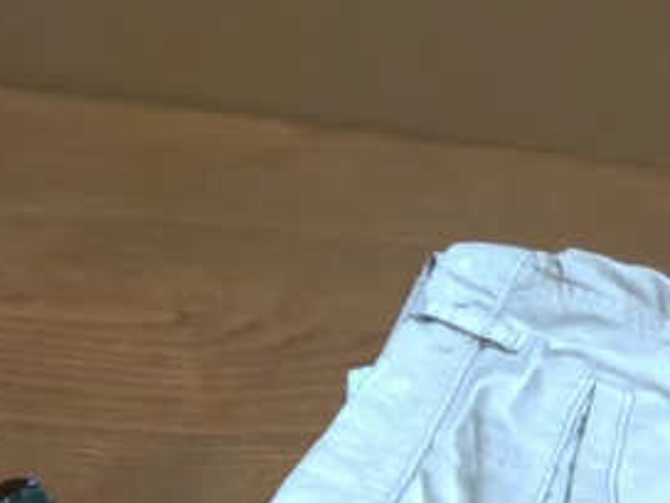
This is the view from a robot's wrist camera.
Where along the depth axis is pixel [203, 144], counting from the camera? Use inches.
22.7 in
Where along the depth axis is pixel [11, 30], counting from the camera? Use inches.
24.2 in
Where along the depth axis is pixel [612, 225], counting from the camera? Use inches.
20.6 in
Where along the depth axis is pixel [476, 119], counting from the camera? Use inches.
24.0 in
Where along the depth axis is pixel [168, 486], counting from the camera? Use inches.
12.4 in
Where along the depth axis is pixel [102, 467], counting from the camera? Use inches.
12.7 in
